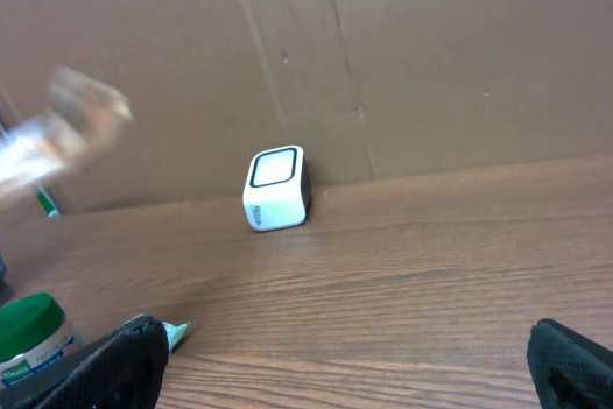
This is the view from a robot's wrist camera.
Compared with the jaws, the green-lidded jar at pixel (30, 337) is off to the left.
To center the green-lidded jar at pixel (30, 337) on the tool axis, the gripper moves 28.2 cm left and 17.8 cm down.
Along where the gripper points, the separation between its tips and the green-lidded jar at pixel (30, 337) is 17.5 cm.
